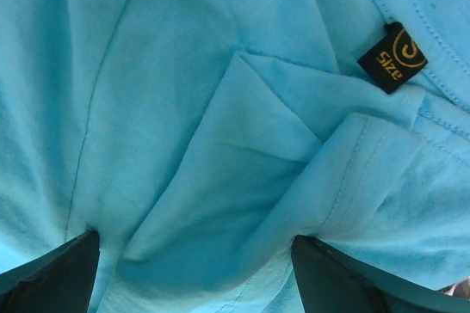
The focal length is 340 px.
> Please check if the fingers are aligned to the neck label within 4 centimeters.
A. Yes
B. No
B
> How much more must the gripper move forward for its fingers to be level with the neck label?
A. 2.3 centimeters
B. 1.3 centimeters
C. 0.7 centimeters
A
